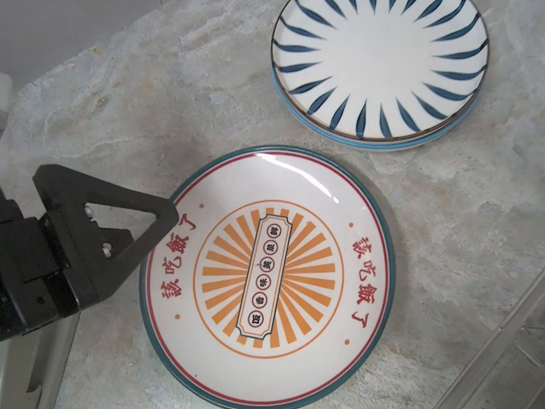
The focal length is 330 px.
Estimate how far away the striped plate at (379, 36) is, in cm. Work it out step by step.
Actual size: about 20.2 cm
Opposite edges: (275, 25), (481, 81)
Apparent size = sqrt((481 - 275)^2 + (81 - 25)^2) = 213 px
Distance = focal length * actual size / apparent size = 330 * 20.2 / 213 = 31.3 cm
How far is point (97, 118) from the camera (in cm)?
33.9
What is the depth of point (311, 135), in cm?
32.0
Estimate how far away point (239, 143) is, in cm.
32.1
